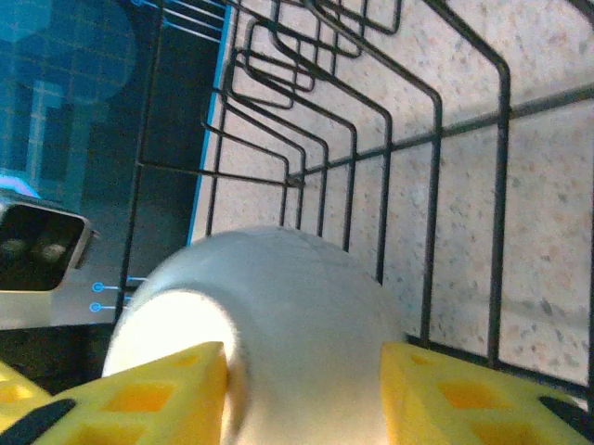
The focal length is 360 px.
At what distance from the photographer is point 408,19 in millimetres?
194

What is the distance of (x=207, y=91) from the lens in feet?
2.056

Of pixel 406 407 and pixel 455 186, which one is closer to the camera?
pixel 406 407

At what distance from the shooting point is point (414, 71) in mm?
186

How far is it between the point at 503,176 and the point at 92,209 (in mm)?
613

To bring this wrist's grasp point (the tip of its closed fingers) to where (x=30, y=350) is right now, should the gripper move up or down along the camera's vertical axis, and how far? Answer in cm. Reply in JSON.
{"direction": "down", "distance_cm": 2.4}

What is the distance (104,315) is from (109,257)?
10.6cm

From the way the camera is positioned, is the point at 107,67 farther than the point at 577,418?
Yes

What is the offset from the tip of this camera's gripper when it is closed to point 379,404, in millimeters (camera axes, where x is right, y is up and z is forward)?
(22, -17, 11)

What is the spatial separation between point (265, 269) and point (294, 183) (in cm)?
17.4

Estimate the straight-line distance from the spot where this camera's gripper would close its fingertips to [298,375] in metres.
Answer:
0.009

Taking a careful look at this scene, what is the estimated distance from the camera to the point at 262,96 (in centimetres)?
38.1

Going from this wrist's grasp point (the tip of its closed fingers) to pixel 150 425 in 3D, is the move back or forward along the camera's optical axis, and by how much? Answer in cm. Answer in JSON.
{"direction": "back", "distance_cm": 3.7}

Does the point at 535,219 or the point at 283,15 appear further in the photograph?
the point at 283,15

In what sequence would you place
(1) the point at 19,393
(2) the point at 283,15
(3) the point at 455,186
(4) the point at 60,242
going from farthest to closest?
(2) the point at 283,15, (4) the point at 60,242, (3) the point at 455,186, (1) the point at 19,393

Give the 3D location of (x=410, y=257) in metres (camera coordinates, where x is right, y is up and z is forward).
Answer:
(0.054, -0.015, 0.173)

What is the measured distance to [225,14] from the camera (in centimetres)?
60.6

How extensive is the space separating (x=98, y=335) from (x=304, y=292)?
14.2 centimetres

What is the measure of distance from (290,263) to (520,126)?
0.099m

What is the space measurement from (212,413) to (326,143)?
197 millimetres

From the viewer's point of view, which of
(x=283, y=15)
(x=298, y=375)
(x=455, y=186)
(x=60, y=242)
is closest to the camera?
(x=298, y=375)

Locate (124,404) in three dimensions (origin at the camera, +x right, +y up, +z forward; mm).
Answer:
(-33, -34, 69)

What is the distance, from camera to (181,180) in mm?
639

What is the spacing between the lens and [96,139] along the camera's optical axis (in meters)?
0.567

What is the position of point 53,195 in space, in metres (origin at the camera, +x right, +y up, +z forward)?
(-0.379, 0.048, 0.556)

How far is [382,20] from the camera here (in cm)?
21.3

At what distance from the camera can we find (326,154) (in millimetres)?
246
